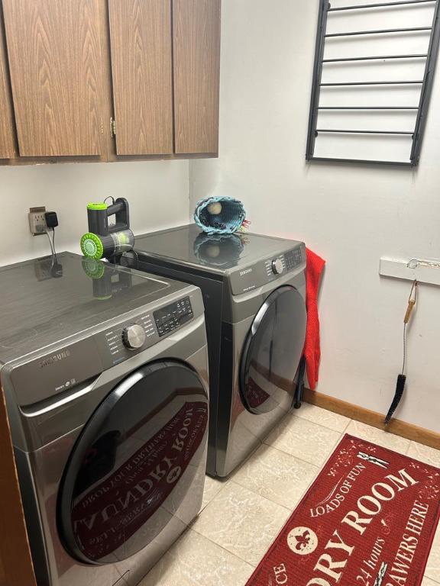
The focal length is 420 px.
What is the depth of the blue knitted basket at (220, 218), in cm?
204.7
